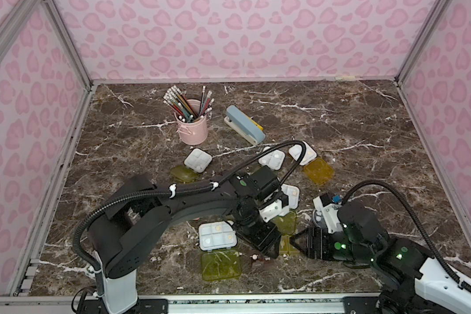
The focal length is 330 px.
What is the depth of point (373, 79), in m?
1.247
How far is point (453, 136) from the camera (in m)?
1.011
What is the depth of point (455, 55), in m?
0.996
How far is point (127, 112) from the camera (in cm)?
114.7
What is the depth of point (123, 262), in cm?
46.1
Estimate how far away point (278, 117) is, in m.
1.124
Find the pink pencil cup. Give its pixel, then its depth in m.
(193, 127), 0.988 m
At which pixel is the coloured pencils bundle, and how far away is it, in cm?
(187, 112), 102.1 cm
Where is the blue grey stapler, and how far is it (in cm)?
(241, 122), 105.2 cm
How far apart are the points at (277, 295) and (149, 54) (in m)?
0.853
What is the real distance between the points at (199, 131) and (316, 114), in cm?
41.3
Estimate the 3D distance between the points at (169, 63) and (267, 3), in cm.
41.9
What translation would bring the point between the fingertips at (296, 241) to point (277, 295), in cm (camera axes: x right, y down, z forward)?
-5.1, 12.0, -2.1
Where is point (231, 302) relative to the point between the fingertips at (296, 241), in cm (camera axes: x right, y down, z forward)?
-16.1, 13.5, -2.5
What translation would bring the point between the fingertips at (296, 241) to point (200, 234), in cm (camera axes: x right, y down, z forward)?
-24.2, 0.5, 6.0
